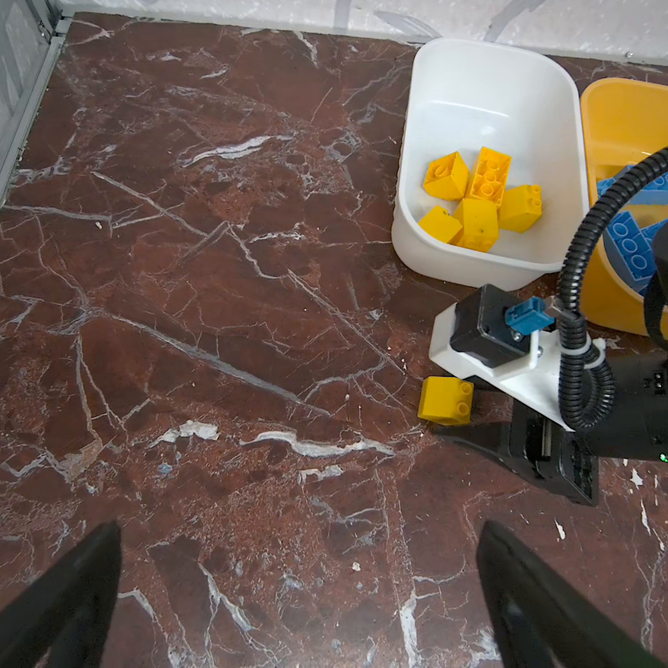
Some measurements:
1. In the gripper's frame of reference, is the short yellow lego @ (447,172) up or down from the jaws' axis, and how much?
2.1 in up.
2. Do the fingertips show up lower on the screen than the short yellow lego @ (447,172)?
Yes.
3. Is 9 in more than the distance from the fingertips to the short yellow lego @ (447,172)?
No.
